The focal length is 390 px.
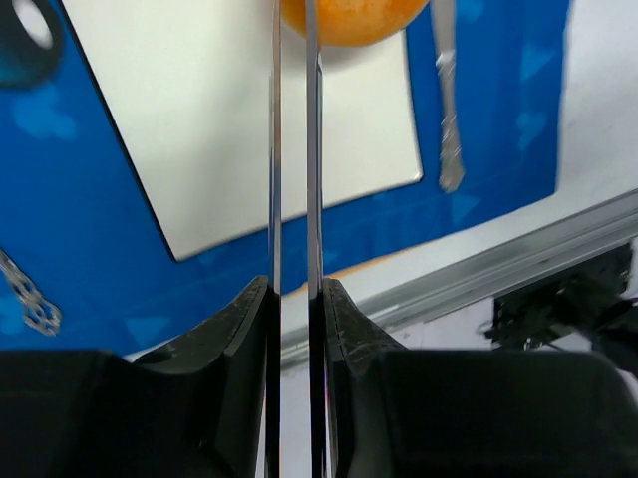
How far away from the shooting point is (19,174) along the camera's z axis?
0.257 meters

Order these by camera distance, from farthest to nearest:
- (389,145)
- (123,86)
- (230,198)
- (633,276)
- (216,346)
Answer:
(633,276), (389,145), (230,198), (123,86), (216,346)

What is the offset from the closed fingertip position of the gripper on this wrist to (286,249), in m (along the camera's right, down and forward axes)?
(-0.016, -0.011, 0.187)

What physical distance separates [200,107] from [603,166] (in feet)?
1.380

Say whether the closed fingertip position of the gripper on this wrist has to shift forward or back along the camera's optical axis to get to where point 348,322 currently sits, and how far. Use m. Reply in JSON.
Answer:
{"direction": "back", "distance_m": 0.051}

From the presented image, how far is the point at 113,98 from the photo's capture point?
24.6cm

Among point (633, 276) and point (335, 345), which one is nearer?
point (335, 345)

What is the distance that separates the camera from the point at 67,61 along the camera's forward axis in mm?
238

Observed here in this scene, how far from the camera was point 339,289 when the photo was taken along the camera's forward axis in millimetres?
131

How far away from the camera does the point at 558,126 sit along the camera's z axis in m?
0.378

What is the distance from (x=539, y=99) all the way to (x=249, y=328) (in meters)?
0.377

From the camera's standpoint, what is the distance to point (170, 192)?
0.919 feet

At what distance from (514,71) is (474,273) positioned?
20.3 centimetres

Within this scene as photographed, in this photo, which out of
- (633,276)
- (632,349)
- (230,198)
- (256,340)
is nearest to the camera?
(256,340)

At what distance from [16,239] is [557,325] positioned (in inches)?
22.60

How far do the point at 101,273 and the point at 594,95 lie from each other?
0.475m

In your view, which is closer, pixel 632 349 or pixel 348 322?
pixel 348 322

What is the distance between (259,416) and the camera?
0.114 meters

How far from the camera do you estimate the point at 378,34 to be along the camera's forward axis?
0.216 metres

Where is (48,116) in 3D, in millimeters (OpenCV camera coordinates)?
(-169, -82, 249)

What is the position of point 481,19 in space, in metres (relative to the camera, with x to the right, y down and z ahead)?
(0.137, -0.179, 0.310)

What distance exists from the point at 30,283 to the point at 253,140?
196 millimetres

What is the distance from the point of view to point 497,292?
44.0 centimetres

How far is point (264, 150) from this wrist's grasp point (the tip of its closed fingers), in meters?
0.168

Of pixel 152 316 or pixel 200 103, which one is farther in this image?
pixel 152 316

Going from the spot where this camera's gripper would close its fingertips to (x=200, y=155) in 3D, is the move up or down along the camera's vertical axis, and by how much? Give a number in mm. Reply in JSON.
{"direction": "up", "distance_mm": 79}

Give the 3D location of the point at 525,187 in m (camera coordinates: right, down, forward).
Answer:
(0.218, -0.056, 0.395)
